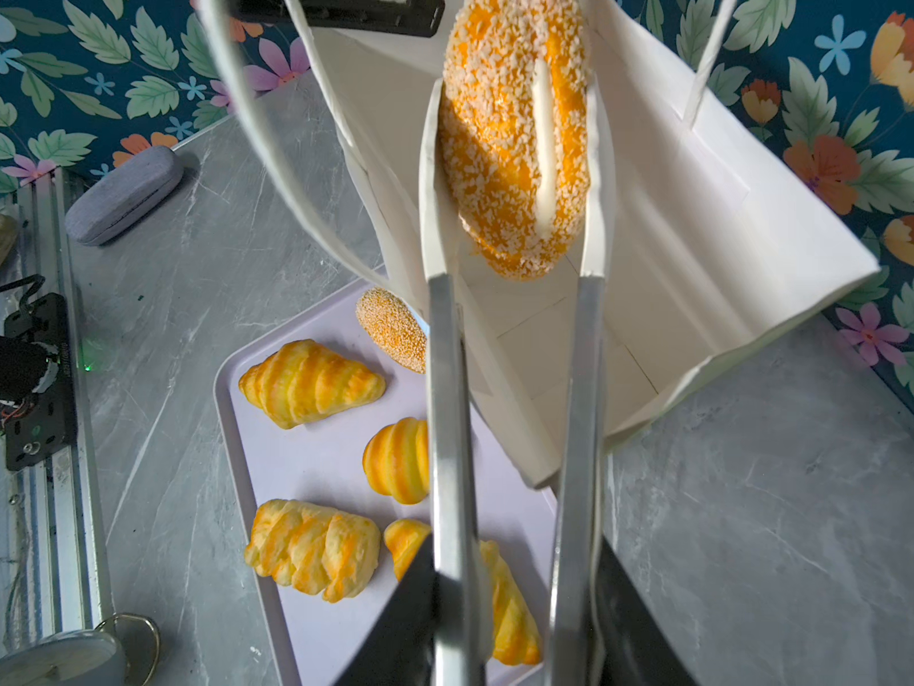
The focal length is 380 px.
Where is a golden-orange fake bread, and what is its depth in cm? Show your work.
Location: (513, 132)
Edges: (439, 140), (586, 139)
Apparent size = sqrt((586 - 439)^2 + (140 - 139)^2) = 147 px
True size ≈ 5.1 cm
Distance = focal length * true size / apparent size = 380 * 5.1 / 147 = 13.2 cm
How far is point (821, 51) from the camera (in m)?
0.278
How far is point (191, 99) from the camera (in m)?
0.594
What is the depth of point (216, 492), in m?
0.392
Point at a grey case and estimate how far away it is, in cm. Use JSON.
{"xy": [137, 187], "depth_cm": 49.6}
